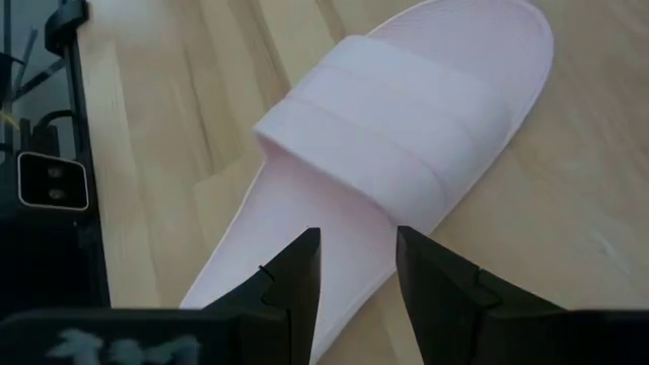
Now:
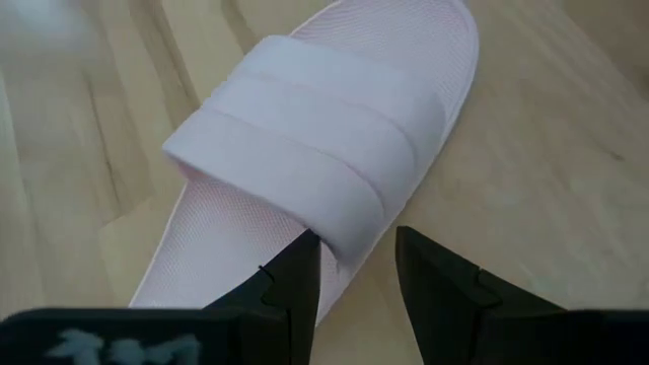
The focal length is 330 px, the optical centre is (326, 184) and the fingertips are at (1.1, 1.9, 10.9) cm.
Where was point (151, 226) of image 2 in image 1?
[240, 185]
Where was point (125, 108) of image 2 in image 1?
[219, 82]
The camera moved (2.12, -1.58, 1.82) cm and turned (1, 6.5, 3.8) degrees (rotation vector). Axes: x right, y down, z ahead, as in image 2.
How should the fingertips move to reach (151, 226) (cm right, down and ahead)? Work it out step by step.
In image 1: (240, 185)
Lens distortion: small
Without the rotation = (240, 185) rotated by (-1, -6.5, -3.8) degrees = (199, 198)
Shift in x = 199 - 151 = 48 px
Pixels from centre = 199 - 326 = -127 px
Depth = (focal length * move right - pixels from centre * move ahead) / shift = (330 * 2.12 - (-127) * 1.82) / 48 = (699.6 - (-231.14)) / 48 = 930.74 / 48 = 19.4 cm
Right of the camera = (x - centre x) * depth / focal length = (151 - 326) * 19.4 / 330 = -10.3 cm
Down from the camera = (y - centre y) * depth / focal length = (226 - 184) * 19.4 / 330 = 2.5 cm
Offset = (right, down, depth) - fingertips = (-10.3, 2.5, 19.4) - (1.1, 1.9, 10.9) = (-11.4, 0.6, 8.5) cm
Would the fingertips close on that exact spot? no
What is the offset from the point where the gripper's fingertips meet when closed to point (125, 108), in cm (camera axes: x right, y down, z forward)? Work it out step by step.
In image 1: (219, 82)
Lens distortion: small
Without the rotation = (219, 82) rotated by (-1, -6.5, -3.8) degrees = (170, 93)
Shift in x = 170 - 125 = 45 px
Pixels from centre = 170 - 326 = -156 px
Depth = (focal length * move right - pixels from centre * move ahead) / shift = (330 * 2.12 - (-156) * 1.82) / 45 = (699.6 - (-283.92)) / 45 = 983.52 / 45 = 21.9 cm
Right of the camera ~ -13.5 cm
Down from the camera ~ -5.1 cm
Offset = (right, down, depth) - fingertips = (-13.5, -5.1, 21.9) - (1.1, 1.9, 10.9) = (-14.6, -7.0, 11.0) cm
Would the fingertips close on that exact spot? no
